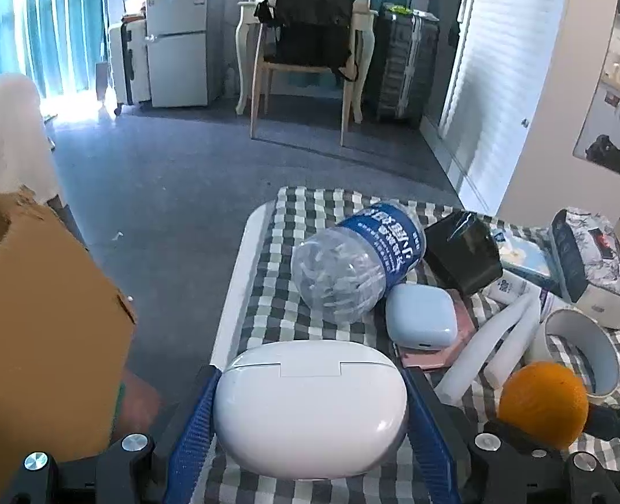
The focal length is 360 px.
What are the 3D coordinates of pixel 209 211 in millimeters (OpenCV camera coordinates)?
(-363, -150, 1249)

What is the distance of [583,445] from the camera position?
0.17m

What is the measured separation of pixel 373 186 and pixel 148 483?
1.48m

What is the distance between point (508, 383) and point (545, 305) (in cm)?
13.0

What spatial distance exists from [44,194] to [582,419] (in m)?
1.51

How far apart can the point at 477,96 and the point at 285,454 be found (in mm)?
1608

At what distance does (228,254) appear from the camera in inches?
42.87

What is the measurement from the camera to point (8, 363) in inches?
4.21

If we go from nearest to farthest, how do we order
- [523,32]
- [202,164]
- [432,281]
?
1. [432,281]
2. [523,32]
3. [202,164]

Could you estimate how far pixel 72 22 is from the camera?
1.96 meters

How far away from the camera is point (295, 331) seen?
232 mm

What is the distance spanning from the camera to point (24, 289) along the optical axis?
0.13m

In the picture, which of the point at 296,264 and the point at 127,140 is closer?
the point at 296,264

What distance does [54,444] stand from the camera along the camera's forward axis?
0.12 m

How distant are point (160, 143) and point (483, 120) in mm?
1542

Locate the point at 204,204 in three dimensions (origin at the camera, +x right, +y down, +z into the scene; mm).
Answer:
(-391, -180, 1281)

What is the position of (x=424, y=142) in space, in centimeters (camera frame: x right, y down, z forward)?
(66.5, -65.1, 194.2)

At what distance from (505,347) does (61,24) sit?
11.296 ft

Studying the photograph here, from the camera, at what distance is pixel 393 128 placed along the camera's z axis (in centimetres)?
204.4

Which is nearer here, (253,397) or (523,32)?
(253,397)

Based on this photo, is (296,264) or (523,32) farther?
(523,32)

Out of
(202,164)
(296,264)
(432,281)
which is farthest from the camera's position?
(202,164)

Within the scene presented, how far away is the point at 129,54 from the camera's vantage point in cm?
183.1
